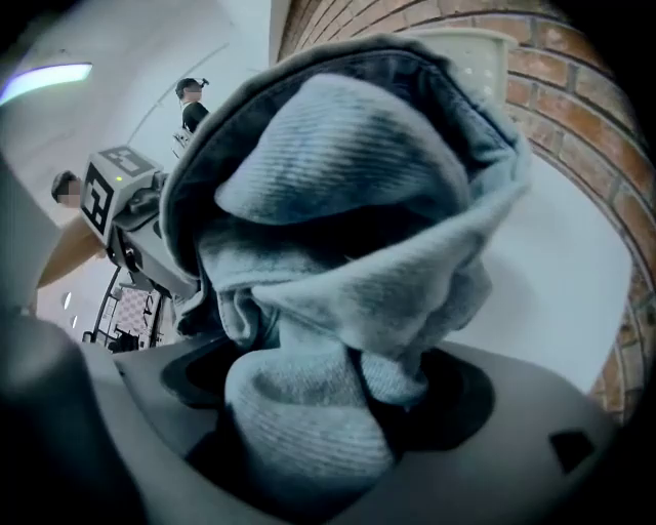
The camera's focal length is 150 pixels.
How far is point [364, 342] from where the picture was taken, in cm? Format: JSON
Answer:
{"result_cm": 6.6}
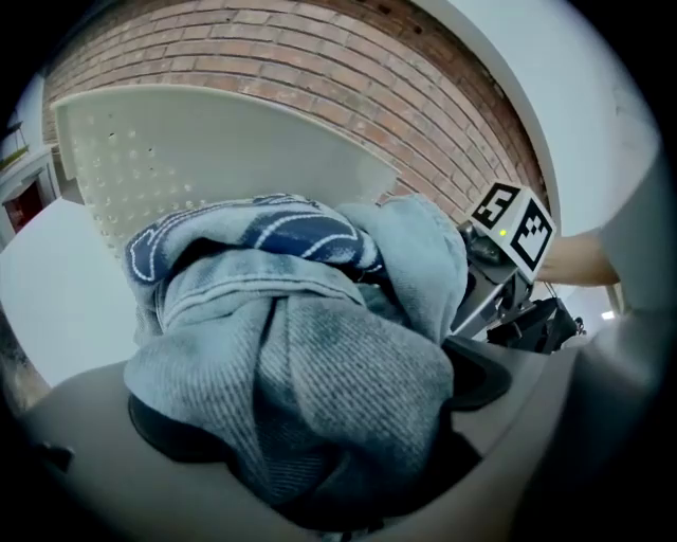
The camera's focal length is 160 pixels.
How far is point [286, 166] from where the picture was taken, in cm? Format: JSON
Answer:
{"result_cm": 10.9}
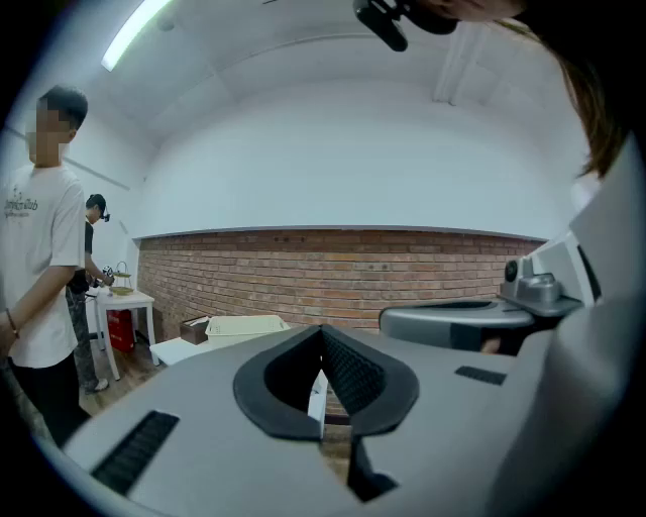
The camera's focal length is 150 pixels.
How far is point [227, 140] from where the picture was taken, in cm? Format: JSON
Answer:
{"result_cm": 108.4}
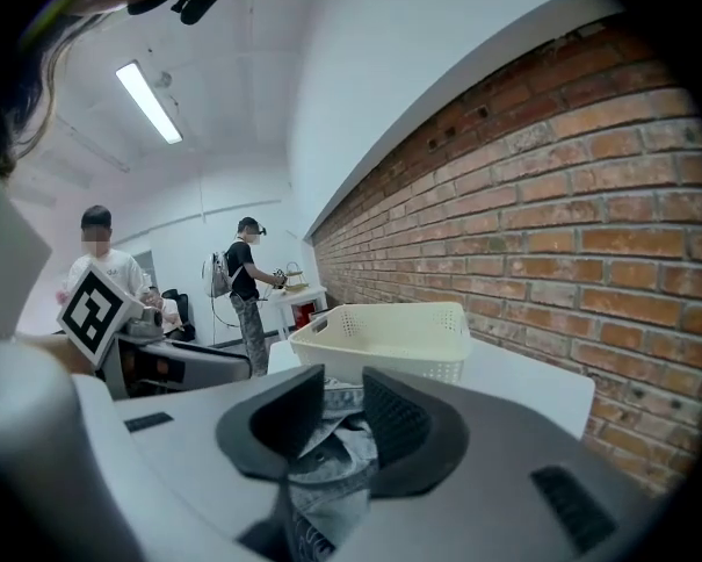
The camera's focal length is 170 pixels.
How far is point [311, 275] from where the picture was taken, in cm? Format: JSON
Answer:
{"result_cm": 262.4}
